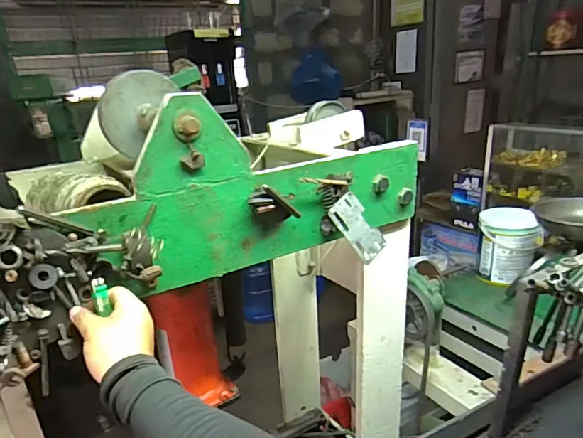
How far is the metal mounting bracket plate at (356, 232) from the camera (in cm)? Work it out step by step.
Opposite edges: (338, 199), (377, 255)
True size ≈ 10.0 cm
Size in pixels = √((377 - 338)² + (255 - 199)²) = 68 px
Focal length ≈ 450 px
Distance from the camera = focal length · true size / size in pixels = 450 · 10.0 / 68 = 66.2 cm
